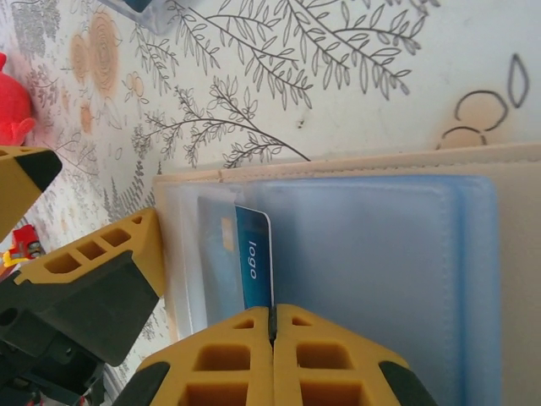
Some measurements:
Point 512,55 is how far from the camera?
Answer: 61 millimeters
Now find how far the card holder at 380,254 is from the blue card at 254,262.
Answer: 44 millimeters
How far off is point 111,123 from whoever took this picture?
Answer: 199 millimeters
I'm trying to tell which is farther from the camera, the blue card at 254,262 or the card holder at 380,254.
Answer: The blue card
